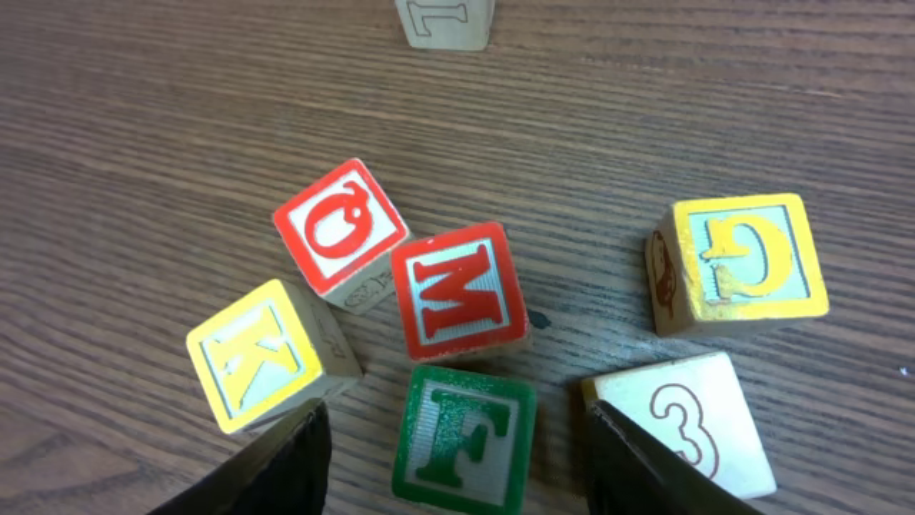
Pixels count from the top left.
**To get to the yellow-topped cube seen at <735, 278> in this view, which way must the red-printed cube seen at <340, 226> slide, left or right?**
right

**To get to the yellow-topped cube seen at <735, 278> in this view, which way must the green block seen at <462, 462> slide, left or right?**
right

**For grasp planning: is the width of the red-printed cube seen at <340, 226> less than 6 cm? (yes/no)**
yes

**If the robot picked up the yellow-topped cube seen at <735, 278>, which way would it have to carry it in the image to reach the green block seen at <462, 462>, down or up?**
down

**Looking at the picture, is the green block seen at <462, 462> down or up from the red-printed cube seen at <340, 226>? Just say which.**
down

